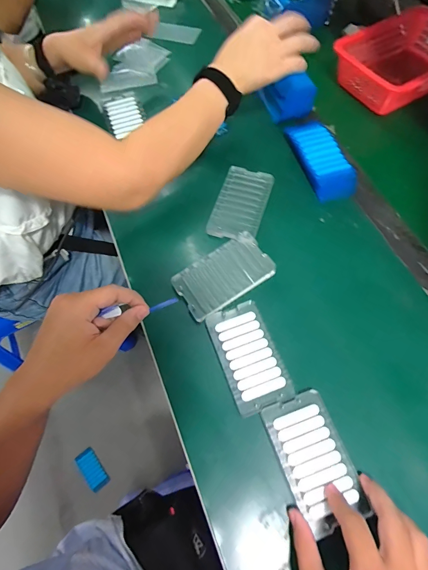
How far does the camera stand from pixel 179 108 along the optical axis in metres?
0.404

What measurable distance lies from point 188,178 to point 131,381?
0.764 m

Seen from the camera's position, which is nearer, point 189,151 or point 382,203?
point 189,151

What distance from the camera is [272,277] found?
426 mm

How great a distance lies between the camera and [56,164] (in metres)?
1.022

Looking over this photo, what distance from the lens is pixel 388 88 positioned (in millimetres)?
518

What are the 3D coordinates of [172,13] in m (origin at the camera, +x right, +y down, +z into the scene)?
(-0.091, -0.599, 0.719)

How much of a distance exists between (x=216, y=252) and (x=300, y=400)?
20.6cm

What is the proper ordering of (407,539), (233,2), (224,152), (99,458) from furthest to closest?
(99,458)
(233,2)
(224,152)
(407,539)

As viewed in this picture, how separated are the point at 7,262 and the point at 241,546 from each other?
19.85 inches

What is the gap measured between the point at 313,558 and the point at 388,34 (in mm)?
822

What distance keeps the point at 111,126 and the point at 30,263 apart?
265 mm

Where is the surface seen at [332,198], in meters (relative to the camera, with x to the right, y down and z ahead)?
(0.172, -0.125, 0.473)

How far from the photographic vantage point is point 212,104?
1.384 feet

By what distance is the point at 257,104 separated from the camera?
1.873 feet

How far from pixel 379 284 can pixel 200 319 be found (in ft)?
0.750

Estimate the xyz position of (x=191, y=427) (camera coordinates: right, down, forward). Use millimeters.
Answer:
(-25, 156, 357)

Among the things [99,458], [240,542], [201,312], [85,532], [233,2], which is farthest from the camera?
[99,458]

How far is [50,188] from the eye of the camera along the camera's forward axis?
40.97 inches

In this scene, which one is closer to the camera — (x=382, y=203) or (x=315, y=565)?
(x=315, y=565)

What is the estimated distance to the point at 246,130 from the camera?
58.6 cm

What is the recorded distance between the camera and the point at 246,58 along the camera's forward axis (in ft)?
1.442
